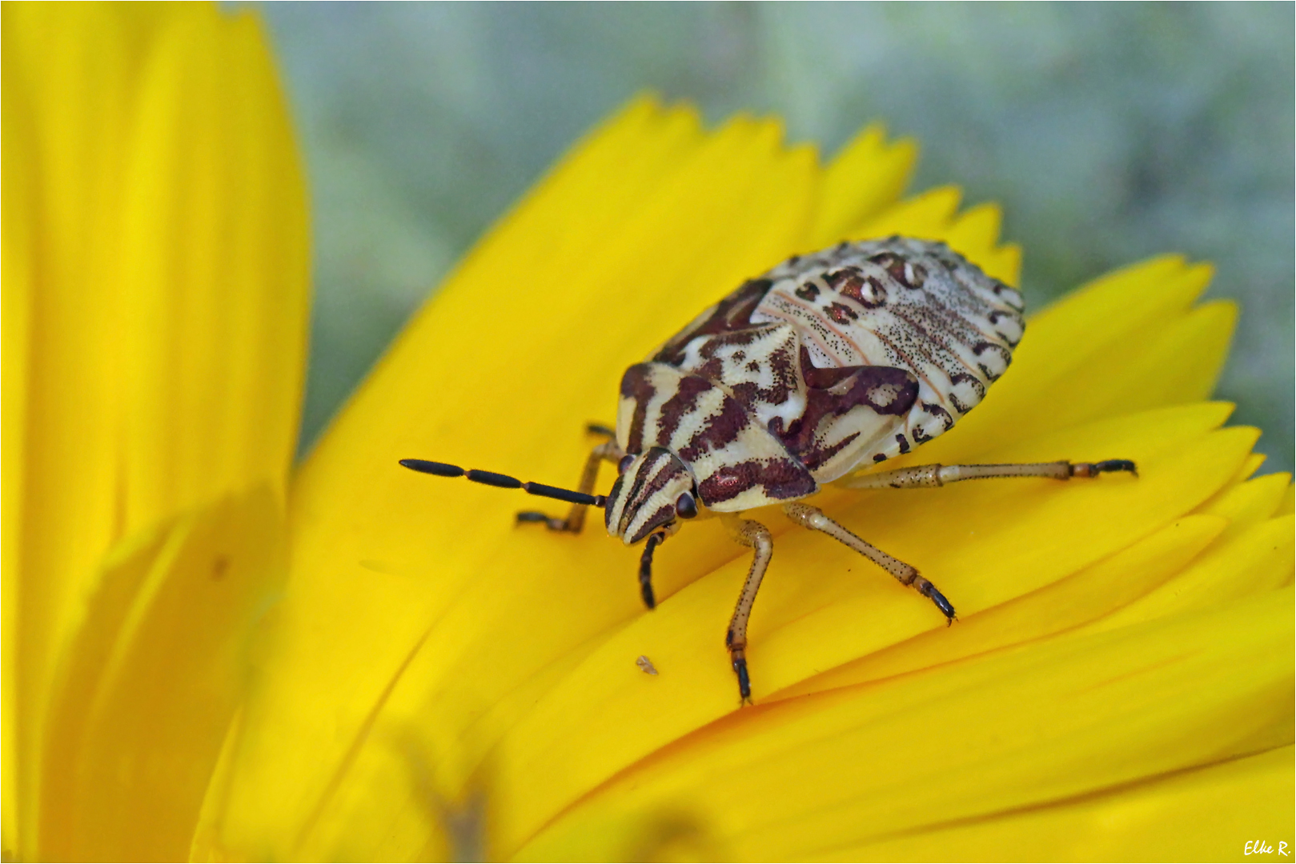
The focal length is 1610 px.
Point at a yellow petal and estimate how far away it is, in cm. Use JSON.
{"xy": [845, 602], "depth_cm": 3.0}
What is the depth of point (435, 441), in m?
0.03
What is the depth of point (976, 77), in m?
0.04
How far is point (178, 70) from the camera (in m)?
0.03
